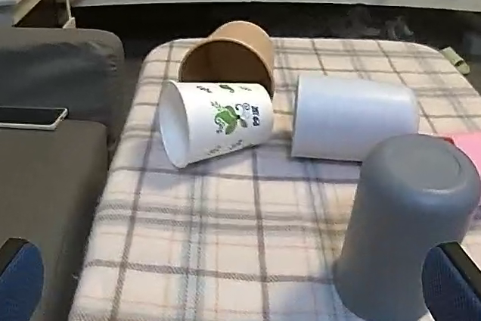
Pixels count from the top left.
Using the brown paper cup at pixel (237, 54) as the origin, is the white cylindrical cup at pixel (203, 118) up or down along the image's vertical axis?
Answer:
down
Is the white cylindrical cup at pixel (203, 118) too wide to fit in a gripper that opens to 10 centimeters?
Answer:
no
